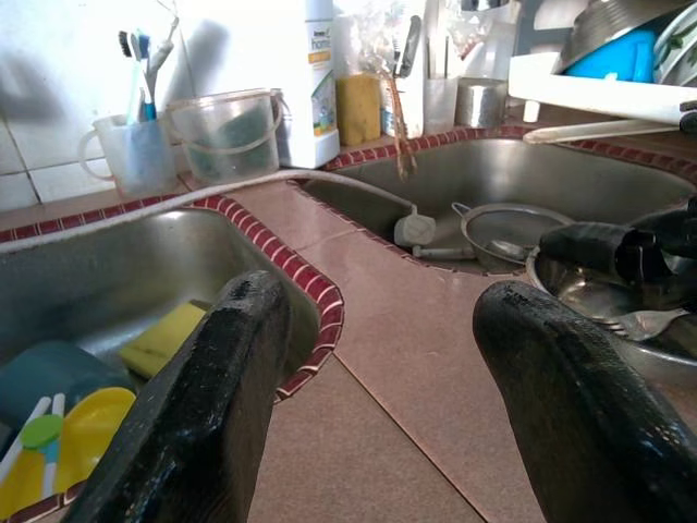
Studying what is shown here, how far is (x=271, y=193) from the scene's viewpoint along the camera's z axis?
47.5 cm

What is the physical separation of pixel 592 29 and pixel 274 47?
19.41 inches

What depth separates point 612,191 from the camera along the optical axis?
0.594 m

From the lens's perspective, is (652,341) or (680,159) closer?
(652,341)

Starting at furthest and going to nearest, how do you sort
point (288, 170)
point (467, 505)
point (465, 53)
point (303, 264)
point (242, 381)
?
point (465, 53), point (288, 170), point (303, 264), point (467, 505), point (242, 381)

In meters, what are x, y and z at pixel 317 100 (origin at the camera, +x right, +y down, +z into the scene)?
(-0.042, -0.185, 0.512)

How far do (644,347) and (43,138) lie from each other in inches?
22.10

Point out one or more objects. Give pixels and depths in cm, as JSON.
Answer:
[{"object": "fork", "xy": [643, 323], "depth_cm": 24.6}]

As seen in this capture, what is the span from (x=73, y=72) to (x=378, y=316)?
0.424 meters

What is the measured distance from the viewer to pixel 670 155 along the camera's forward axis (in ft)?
1.798

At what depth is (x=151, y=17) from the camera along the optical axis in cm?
47.4

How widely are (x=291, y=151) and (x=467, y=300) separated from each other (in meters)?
0.329

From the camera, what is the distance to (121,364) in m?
0.461

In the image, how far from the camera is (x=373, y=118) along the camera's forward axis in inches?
25.08

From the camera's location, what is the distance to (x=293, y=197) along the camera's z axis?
46.4 centimetres

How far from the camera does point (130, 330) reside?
490 millimetres

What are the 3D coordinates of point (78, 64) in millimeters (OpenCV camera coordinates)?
(-286, -203, 455)

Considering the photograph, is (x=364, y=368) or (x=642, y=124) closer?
(x=364, y=368)
